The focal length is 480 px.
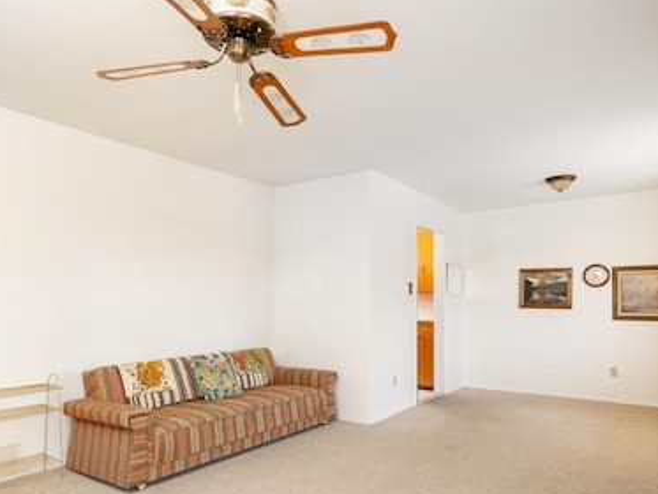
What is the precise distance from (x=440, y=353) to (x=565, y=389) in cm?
170

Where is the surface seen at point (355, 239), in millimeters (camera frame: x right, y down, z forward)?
(280, -68, 5109)

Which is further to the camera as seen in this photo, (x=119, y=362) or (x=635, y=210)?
(x=635, y=210)

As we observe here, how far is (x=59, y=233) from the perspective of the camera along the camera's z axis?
3.77 m

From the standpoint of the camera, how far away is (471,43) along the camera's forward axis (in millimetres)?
2637

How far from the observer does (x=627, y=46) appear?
8.81ft

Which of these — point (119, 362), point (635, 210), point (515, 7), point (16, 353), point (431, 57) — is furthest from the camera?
point (635, 210)

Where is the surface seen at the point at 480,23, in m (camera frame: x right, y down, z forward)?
(0.75, -1.09, 2.46)

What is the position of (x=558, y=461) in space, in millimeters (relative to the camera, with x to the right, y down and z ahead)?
(1811, 1699, 3659)

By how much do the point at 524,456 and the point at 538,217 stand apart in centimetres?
383

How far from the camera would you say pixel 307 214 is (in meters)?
5.53

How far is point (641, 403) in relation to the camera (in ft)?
18.8

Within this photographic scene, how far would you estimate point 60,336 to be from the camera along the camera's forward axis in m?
3.69

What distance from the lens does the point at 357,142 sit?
420 cm

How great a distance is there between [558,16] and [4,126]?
3.62 m

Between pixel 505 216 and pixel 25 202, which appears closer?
pixel 25 202

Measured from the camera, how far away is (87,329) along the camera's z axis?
387 cm

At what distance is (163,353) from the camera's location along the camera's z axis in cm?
442

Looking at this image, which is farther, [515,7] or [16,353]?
[16,353]

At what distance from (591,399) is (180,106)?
19.3 ft

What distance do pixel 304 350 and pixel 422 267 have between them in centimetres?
259

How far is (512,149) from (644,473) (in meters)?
2.80

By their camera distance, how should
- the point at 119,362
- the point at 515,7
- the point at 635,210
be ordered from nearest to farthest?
the point at 515,7 < the point at 119,362 < the point at 635,210
